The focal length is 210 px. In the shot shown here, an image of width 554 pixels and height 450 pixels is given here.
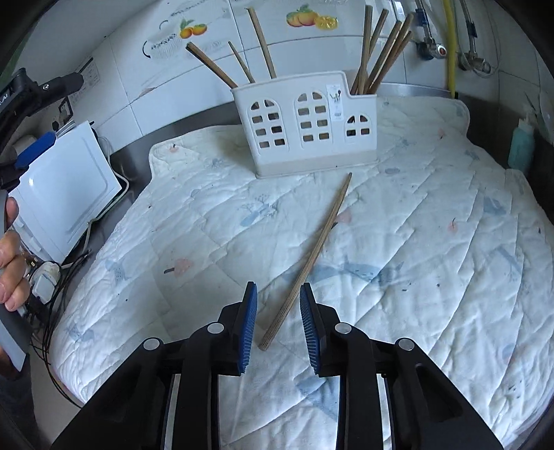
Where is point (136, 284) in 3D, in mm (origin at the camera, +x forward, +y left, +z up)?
(206, 164, -57)

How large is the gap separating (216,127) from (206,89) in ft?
0.325

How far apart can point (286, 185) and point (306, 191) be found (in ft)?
0.110

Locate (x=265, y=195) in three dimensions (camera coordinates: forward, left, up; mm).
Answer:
(276, 15, 53)

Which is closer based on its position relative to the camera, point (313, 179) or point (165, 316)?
point (165, 316)

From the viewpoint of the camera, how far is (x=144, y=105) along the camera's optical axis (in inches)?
15.30

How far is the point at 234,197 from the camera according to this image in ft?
0.946

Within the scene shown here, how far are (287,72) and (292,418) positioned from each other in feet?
1.654

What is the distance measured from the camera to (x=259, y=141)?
275 mm

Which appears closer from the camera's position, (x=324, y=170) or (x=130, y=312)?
(x=130, y=312)

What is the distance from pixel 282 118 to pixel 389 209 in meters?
0.173

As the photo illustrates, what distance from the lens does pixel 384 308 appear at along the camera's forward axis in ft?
0.442

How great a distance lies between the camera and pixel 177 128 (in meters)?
0.421

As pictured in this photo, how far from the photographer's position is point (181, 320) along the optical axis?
0.538 ft

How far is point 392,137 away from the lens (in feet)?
1.135

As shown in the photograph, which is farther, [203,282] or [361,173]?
[361,173]

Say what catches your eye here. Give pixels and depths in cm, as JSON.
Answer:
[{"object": "white slotted plastic holder", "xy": [304, 126], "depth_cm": 25.3}, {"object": "quilted mat", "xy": [432, 242], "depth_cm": 16.1}]

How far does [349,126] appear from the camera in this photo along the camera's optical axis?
0.249 meters
